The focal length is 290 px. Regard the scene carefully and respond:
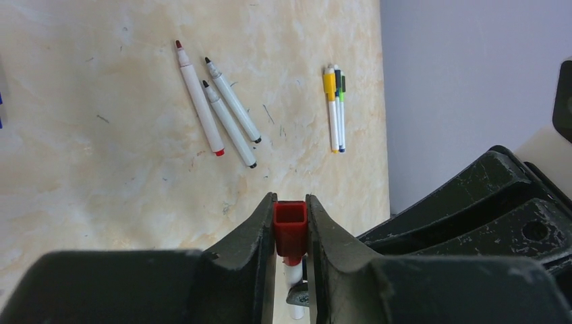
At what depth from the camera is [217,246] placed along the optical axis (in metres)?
0.081

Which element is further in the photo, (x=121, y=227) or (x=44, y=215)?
(x=121, y=227)

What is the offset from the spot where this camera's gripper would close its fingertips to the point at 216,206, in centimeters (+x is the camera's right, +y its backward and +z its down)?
(-6.2, -9.2, 1.8)

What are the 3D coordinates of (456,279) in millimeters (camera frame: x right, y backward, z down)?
(18, -32, 13)

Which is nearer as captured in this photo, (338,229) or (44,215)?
(338,229)

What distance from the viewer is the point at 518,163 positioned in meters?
0.136

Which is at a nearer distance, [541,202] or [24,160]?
[541,202]

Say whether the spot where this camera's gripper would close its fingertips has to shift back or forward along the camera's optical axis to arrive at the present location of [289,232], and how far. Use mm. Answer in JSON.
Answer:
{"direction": "back", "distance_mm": 36}

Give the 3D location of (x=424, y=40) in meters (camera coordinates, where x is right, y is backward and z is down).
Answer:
(0.263, -0.570, -0.239)

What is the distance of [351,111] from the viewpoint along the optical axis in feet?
1.498

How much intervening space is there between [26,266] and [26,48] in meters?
0.106

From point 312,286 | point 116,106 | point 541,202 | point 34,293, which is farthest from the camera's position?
point 116,106

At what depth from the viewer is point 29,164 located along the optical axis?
141 millimetres

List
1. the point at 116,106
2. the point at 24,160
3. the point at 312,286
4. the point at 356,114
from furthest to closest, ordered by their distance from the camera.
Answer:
1. the point at 356,114
2. the point at 116,106
3. the point at 24,160
4. the point at 312,286

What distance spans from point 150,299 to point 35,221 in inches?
6.36

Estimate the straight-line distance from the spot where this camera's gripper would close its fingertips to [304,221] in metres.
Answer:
0.036

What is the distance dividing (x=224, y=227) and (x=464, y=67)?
1.776ft

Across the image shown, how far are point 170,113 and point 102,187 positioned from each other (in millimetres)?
65

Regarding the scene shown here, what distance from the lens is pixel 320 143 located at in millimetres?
382

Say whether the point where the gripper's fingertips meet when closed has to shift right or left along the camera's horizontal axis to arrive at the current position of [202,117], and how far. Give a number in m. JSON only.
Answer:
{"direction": "left", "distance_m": 0.066}

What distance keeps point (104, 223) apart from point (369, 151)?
1.476 feet

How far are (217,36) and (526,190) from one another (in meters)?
0.224

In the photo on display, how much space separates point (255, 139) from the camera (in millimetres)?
266

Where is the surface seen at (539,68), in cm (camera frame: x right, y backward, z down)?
(42.2, -48.8, -15.9)

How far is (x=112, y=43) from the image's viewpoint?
0.552 ft

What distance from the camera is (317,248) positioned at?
0.272 ft

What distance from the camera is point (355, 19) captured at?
1.484 ft
